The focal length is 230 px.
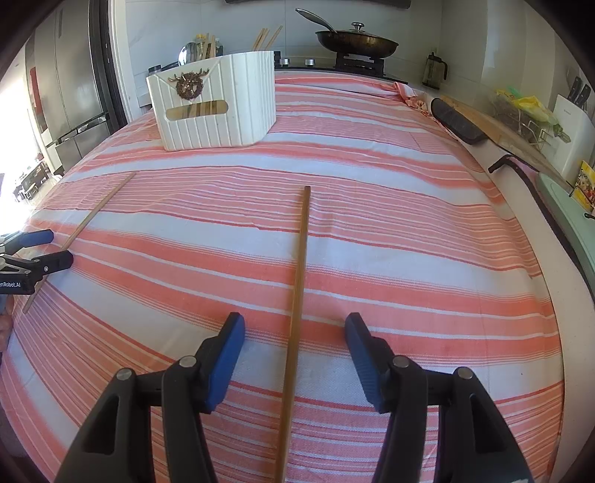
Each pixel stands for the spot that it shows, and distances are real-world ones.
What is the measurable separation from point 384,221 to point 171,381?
175 mm

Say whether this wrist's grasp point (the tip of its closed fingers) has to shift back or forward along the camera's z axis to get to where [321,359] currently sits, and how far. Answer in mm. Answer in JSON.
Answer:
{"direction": "back", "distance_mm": 20}

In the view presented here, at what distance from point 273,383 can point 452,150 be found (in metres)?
0.391

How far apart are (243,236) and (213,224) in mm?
30

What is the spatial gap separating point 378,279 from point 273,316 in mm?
70

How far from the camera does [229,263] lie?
14.9 centimetres

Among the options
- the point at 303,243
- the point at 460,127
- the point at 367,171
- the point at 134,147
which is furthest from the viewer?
the point at 134,147

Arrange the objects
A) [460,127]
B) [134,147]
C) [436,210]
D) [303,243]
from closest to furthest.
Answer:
1. [303,243]
2. [436,210]
3. [460,127]
4. [134,147]

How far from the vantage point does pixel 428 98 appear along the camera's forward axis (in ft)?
1.375

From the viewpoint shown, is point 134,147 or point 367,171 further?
point 134,147

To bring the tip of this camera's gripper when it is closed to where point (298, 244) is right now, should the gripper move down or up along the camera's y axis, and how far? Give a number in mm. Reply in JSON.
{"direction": "up", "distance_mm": 45}

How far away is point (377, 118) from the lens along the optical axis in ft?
1.121

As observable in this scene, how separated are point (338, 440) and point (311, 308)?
7.5 centimetres

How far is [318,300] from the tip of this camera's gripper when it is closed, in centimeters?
1.8

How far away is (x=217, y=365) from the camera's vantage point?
2.95 inches

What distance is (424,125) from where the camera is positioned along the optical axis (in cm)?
34.9

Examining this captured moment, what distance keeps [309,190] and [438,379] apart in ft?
0.574

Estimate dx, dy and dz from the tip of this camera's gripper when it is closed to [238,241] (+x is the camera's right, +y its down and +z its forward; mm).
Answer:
(-40, -47, 31)

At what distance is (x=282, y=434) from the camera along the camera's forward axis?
8.4 cm

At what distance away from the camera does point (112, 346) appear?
0.104 metres

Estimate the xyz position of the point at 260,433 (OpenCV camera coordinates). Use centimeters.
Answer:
(-1.6, 8.4, 8.4)

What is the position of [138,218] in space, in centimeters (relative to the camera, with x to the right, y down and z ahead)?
(-14.7, -3.7, 17.9)

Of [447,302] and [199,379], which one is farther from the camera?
[447,302]

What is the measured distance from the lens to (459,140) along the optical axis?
0.300 m

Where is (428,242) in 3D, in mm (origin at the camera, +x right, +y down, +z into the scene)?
(107, -11, 158)

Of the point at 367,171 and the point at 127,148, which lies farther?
the point at 127,148

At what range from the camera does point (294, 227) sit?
6.61 inches
